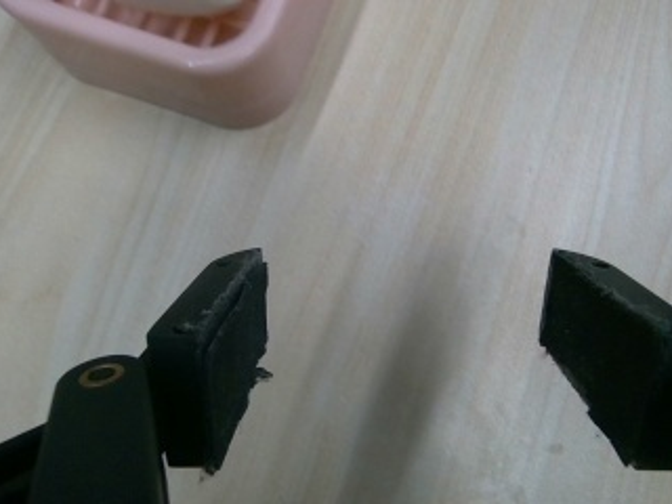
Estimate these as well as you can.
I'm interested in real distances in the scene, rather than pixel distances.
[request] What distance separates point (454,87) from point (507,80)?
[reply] 18 millimetres
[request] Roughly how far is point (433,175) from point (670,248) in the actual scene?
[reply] 81 millimetres
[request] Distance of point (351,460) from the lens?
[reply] 137 millimetres
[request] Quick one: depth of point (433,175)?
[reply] 148 millimetres
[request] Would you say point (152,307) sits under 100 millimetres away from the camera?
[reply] No
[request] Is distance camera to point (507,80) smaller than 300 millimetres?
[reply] Yes
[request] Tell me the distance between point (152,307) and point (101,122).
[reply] 64 millimetres
